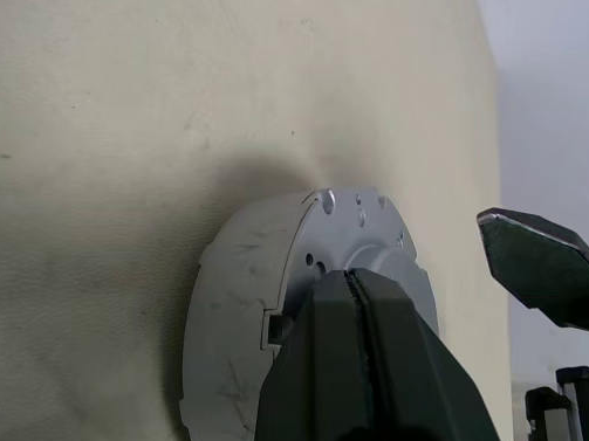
### Is point (25, 270) farther from the camera than point (163, 80), or is it the other way around?
Options: point (163, 80) | point (25, 270)
point (163, 80)

### Let me check the distance from point (42, 156) to point (409, 254).
Options: 112 mm | 194 mm
112 mm

### I want to know how far point (575, 300) is from the camera.
Options: 24 mm | 84 mm | 45 mm | 158 mm
158 mm

### Taking point (235, 278) as the closer one, how much farther is point (409, 254)?
Options: 52 mm | 96 mm | 331 mm | 178 mm
52 mm

### How much distance separates the camera from point (506, 78)?
Options: 418 mm | 716 mm
716 mm

### Tell me the distance from the viewpoint to point (42, 156).
Options: 89 mm | 156 mm | 51 mm
89 mm

